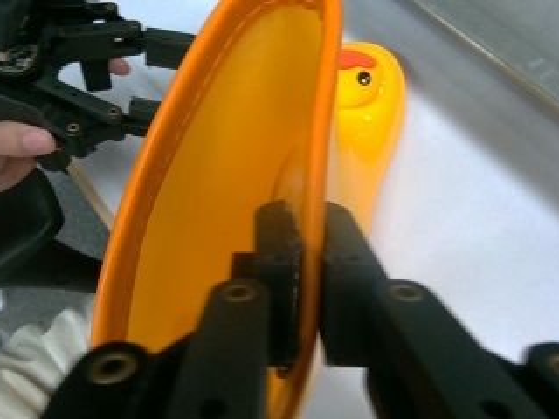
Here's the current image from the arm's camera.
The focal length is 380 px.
For the log: distance between pixel 379,213 and pixel 500,353?
[a] 4.3 in
[b] 17.6 in
[c] 8.7 in
[d] 35.7 in

[a] 4.3 in

Which lies at a shorter distance from the camera: pixel 11,390 or pixel 409,192?
[a] pixel 409,192
[b] pixel 11,390

[a] pixel 409,192

the depth at pixel 530,226?
[a] 3.3 in
[b] 5.5 in
[c] 2.0 in
[d] 9.3 in

[d] 9.3 in

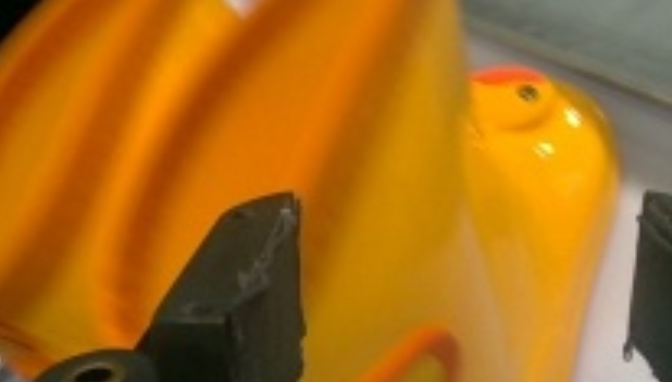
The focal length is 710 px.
For the log: distance between pixel 575,279 and pixel 86,370?
[a] 9.6 in
[b] 19.1 in
[c] 75.3 in
[d] 37.9 in

[a] 9.6 in

Which lies at a shorter distance from the camera: pixel 86,370 or pixel 575,279?
[a] pixel 86,370
[b] pixel 575,279

[a] pixel 86,370

the depth at pixel 510,44?
[a] 44.0 in
[b] 9.1 in
[c] 26.1 in
[d] 15.4 in

[d] 15.4 in

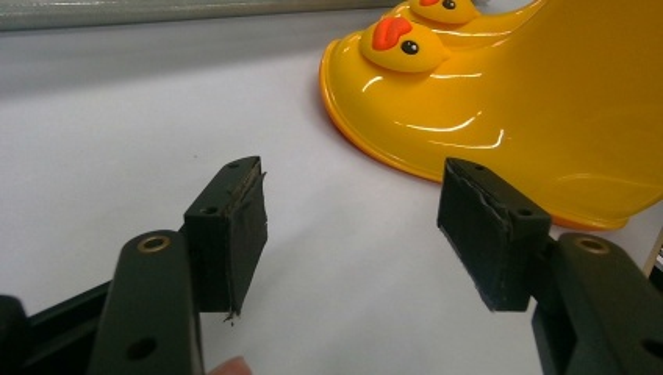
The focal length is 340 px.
For the log: distance between pixel 13,110 and pixel 519,233?
[a] 18.9 in
[b] 30.2 in
[c] 7.4 in
[d] 11.8 in

[c] 7.4 in

Which lies at a shorter distance from the camera: pixel 519,233 or pixel 352,302?
[a] pixel 352,302
[b] pixel 519,233

[b] pixel 519,233

the depth at pixel 535,349?
[a] 2.4 in
[b] 3.8 in
[c] 1.5 in
[d] 6.1 in

[d] 6.1 in

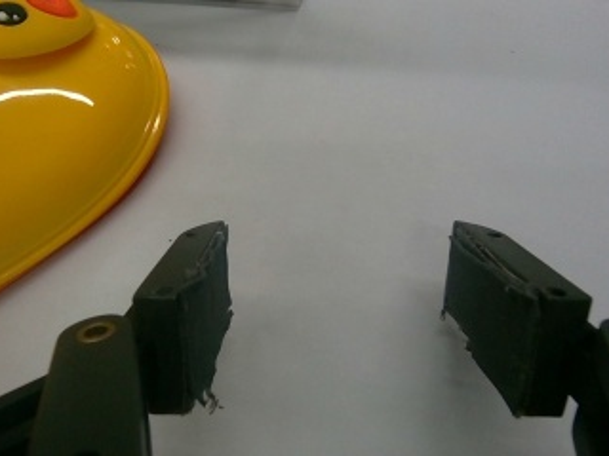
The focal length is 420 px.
For the log: distance between pixel 244,147 and pixel 187,388?
[a] 4.1 in
[b] 7.4 in
[c] 2.3 in

[a] 4.1 in

Which lies at a shorter distance from the camera: pixel 187,388 or pixel 318,293?
[a] pixel 187,388
[b] pixel 318,293

[a] pixel 187,388

the depth at pixel 436,116?
[a] 36.9 in
[b] 6.2 in
[c] 20.3 in
[d] 11.2 in

[b] 6.2 in

